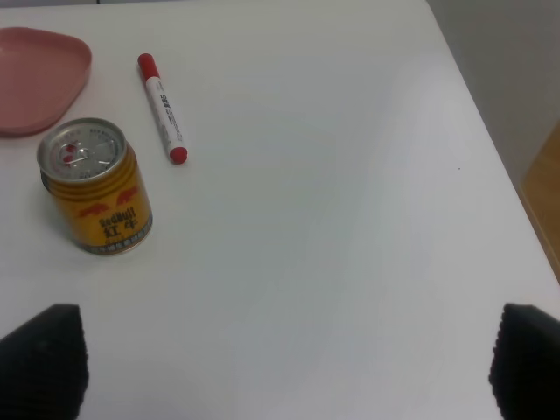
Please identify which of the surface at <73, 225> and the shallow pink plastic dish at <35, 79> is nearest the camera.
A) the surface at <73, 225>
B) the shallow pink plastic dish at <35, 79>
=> A)
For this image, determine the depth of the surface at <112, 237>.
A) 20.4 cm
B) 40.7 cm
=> B)
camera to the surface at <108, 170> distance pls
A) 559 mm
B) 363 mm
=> B)
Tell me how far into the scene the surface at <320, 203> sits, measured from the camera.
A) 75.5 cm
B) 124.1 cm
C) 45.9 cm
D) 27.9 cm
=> C)
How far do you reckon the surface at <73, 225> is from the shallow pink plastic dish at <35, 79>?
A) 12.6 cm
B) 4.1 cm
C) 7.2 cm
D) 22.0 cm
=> D)
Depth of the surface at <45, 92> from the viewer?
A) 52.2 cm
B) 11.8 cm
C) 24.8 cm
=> A)
